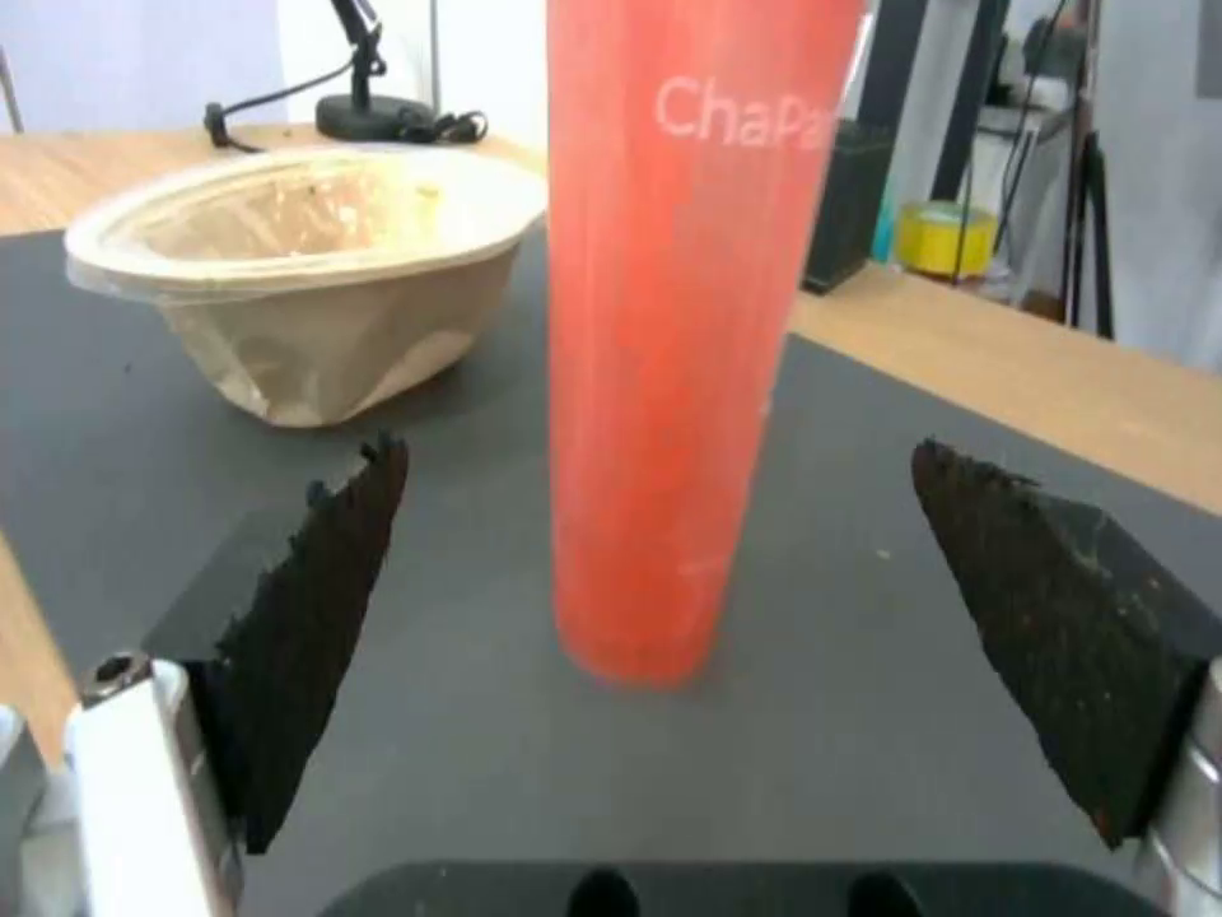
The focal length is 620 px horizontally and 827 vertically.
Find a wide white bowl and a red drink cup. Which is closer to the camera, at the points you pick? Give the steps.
Wide white bowl: pixel (320, 278), depth ≈ 22.4 cm
Red drink cup: pixel (694, 106), depth ≈ 11.8 cm
Comparison: 11.8 < 22.4
Closer to the camera: red drink cup
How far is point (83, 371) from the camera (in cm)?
26.3
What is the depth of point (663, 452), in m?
0.157
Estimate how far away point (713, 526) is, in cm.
17.5
